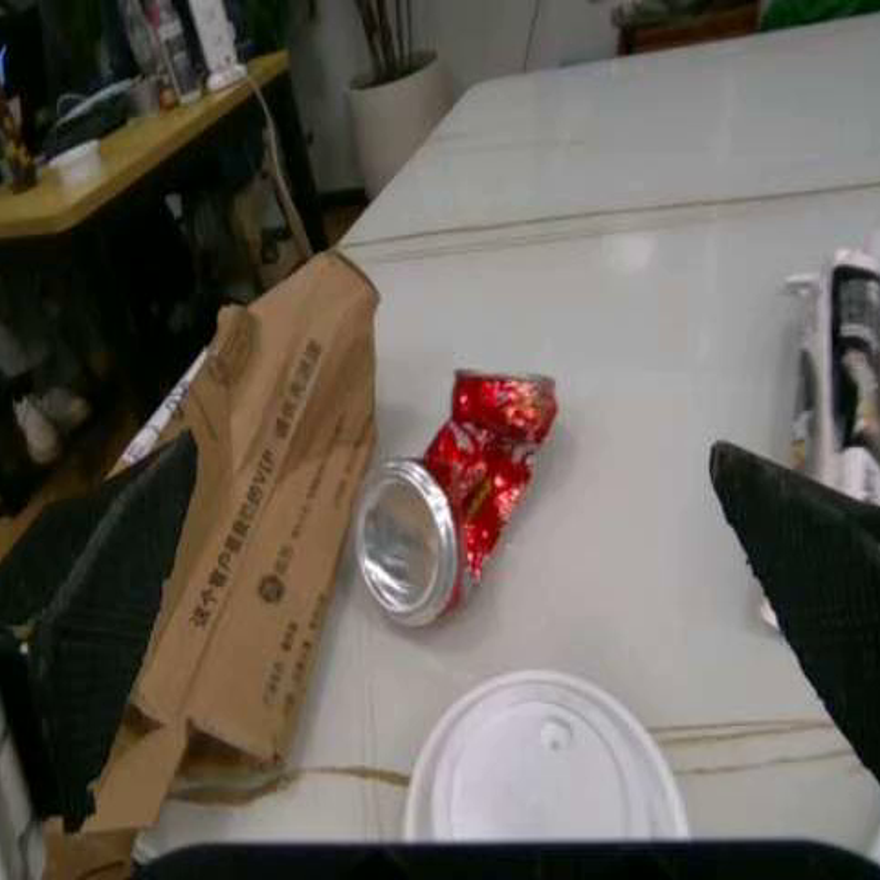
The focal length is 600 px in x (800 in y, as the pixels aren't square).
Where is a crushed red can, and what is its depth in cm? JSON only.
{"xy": [448, 505], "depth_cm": 24.6}
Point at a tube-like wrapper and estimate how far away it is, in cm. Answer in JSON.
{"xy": [844, 393], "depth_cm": 25.6}
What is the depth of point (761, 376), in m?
0.316
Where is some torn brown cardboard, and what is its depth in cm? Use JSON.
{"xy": [257, 532], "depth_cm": 29.8}
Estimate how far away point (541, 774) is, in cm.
19.4
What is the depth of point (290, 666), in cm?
25.3
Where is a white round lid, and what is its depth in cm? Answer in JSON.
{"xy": [541, 780], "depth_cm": 19.2}
